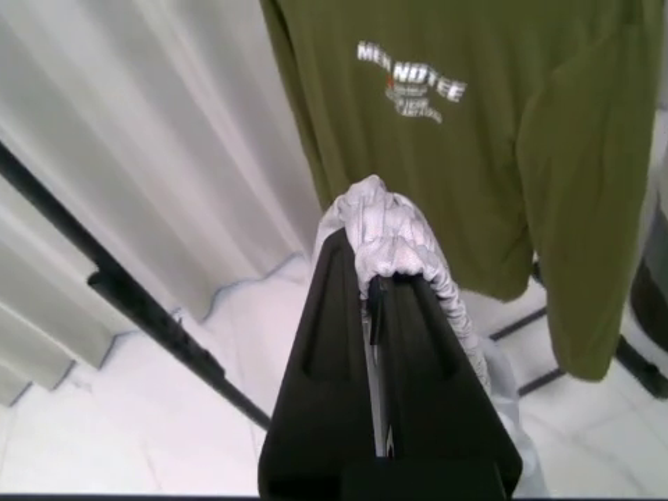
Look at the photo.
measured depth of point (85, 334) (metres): 1.4
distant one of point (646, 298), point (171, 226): point (171, 226)
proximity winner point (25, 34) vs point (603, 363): point (603, 363)
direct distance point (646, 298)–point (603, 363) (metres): 0.4
